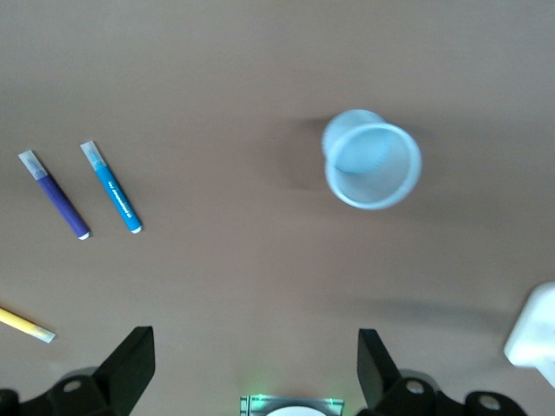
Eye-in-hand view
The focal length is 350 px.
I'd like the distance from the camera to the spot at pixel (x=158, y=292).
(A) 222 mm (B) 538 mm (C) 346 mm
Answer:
B
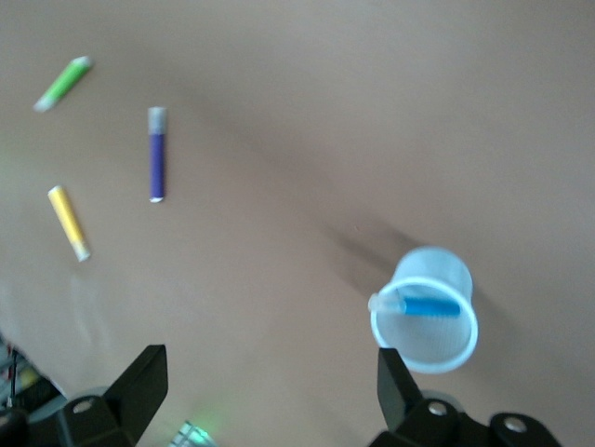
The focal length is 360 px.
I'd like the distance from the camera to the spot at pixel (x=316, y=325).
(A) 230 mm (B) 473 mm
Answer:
B
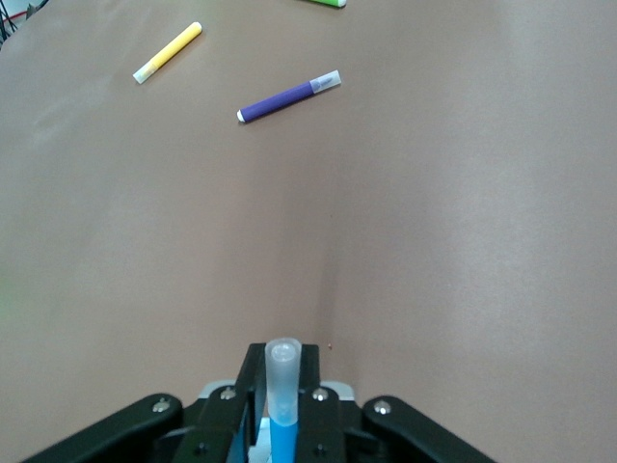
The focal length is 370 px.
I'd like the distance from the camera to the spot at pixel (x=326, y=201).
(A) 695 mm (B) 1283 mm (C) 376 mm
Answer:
C
